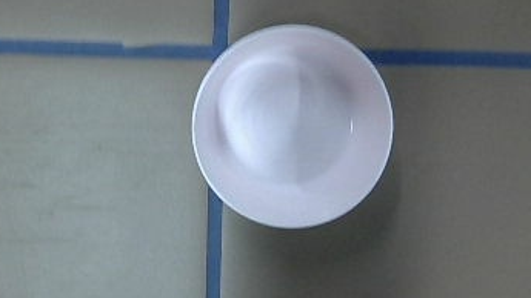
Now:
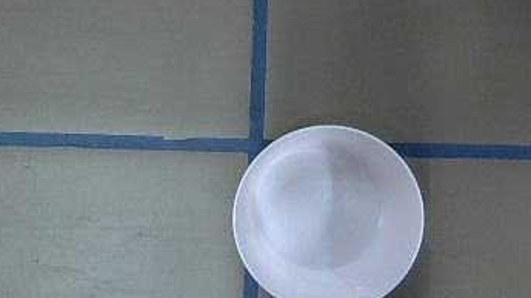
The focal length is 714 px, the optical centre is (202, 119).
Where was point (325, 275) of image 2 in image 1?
[292, 190]
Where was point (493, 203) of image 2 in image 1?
[469, 113]
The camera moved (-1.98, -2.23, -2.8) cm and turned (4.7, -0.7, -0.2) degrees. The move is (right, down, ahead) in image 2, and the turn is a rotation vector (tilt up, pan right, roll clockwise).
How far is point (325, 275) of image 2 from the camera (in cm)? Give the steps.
In image 1: (292, 190)
Lens distortion: small
Without the rotation = (292, 190) rotated by (-4.7, 0.7, 0.2) degrees = (302, 250)
Disparity in y = 250 - 275 = -25 px
Pixels from centre = 250 - 119 = 131 px
Depth = (focal length * move down - pixels from centre * move ahead) / disparity = (714 * (-2.23) - 131 * (-2.8)) / (-25) = (-1592.22 - (-366.8)) / (-25) = -1225.42 / (-25) = 49.0 cm
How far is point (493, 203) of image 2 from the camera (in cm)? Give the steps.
In image 1: (469, 113)
Lens distortion: small
Without the rotation = (469, 113) rotated by (-4.7, 0.7, 0.2) degrees = (480, 173)
Disparity in y = 173 - 203 = -30 px
Pixels from centre = 173 - 119 = 54 px
Depth = (focal length * move down - pixels from centre * move ahead) / disparity = (714 * (-2.23) - 54 * (-2.8)) / (-30) = (-1592.22 - (-151.2)) / (-30) = -1441.02 / (-30) = 48.0 cm
